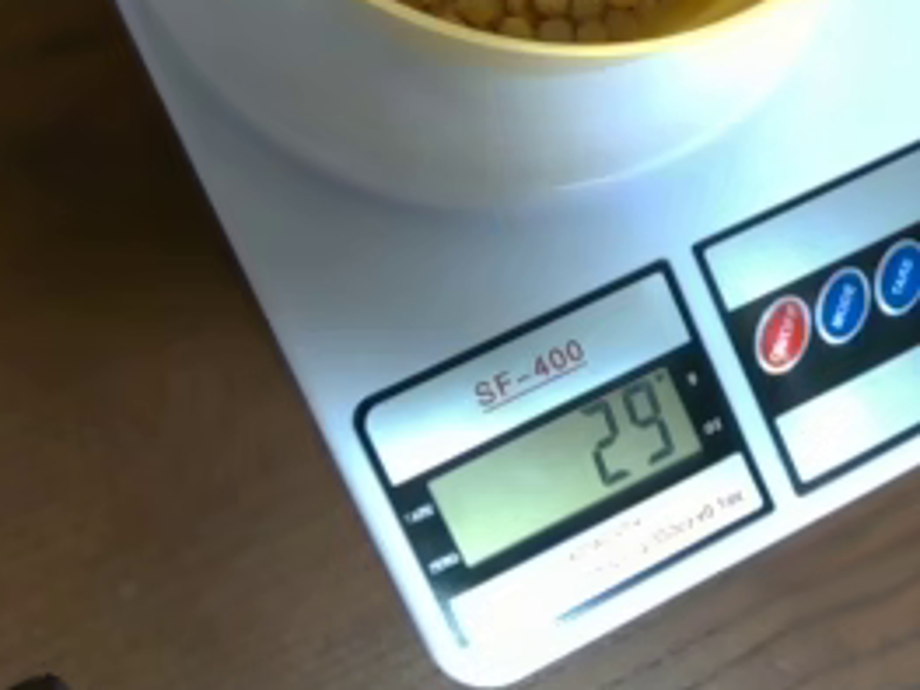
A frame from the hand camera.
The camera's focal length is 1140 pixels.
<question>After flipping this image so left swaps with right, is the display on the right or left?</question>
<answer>Left.</answer>
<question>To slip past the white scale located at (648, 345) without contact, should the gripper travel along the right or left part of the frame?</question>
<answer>Left.</answer>
